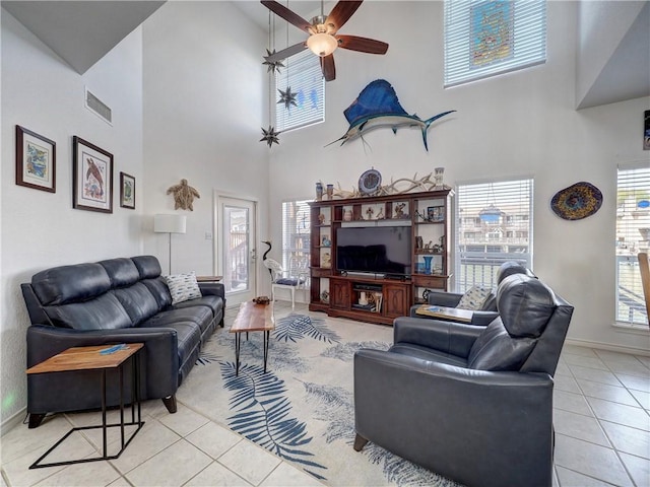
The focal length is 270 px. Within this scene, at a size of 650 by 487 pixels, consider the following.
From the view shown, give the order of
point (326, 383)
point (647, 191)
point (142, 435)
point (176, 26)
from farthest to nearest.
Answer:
point (176, 26), point (647, 191), point (326, 383), point (142, 435)

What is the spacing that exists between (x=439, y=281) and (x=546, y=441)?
9.12 ft

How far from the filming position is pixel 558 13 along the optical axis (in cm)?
342

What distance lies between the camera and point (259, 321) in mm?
2752

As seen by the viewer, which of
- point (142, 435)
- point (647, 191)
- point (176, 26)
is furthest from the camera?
point (176, 26)

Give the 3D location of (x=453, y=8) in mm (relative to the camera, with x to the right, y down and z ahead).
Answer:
(1944, -3557, 4148)

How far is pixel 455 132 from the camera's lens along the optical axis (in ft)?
13.4

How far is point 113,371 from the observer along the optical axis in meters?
1.95

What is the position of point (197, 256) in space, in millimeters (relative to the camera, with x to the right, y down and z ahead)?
(-2165, 216, 4656)

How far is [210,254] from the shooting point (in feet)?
16.1

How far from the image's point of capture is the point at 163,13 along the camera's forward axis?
415cm

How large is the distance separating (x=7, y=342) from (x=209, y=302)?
1.76m

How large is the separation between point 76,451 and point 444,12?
6.37m

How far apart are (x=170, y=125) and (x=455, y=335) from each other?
4.78 meters

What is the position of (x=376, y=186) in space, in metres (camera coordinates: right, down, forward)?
(0.87, -0.97, 4.63)

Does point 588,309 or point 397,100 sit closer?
point 588,309

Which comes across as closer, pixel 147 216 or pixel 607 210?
pixel 607 210

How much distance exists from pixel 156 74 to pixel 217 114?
1.10 m

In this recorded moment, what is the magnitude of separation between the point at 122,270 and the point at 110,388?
1.42m

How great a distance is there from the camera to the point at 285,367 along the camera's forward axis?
2809 millimetres

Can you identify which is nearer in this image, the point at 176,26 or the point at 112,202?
the point at 112,202

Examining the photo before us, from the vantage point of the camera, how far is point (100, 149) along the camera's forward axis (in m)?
2.98

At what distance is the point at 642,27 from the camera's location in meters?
2.03
